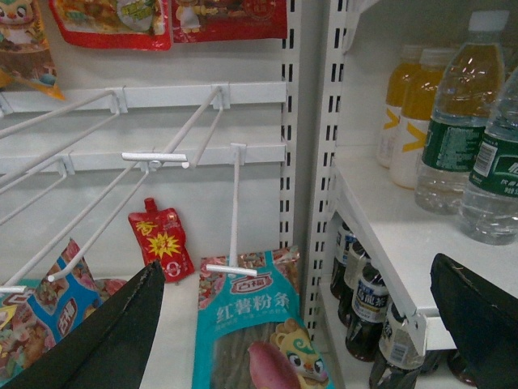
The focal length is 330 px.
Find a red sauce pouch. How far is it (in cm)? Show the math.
Position in the image: (135, 24)
Edge pixels: (58, 25), (167, 25)
Span in pixels = 167 − 58 = 109 px
True span ≈ 13.7 cm
Distance from the camera = focal length × true span ÷ span in pixels = 330 × 13.7 ÷ 109 = 41.5 cm
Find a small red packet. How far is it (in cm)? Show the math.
Position in the image: (159, 231)
Edge pixels: (141, 247), (183, 231)
Span in pixels = √((183 − 141)² + (247 − 231)²) = 45 px
True span ≈ 8.6 cm
Distance from the camera = focal length × true span ÷ span in pixels = 330 × 8.6 ÷ 45 = 63.1 cm
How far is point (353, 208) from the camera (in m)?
0.462
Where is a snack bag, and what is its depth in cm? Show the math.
Position in the image: (200, 20)
Edge pixels: (172, 21), (286, 21)
Span in pixels = 286 − 172 = 114 px
True span ≈ 14.6 cm
Distance from the camera = focal length × true span ÷ span in pixels = 330 × 14.6 ÷ 114 = 42.3 cm
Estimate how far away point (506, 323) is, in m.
0.074
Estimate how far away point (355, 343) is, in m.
0.555
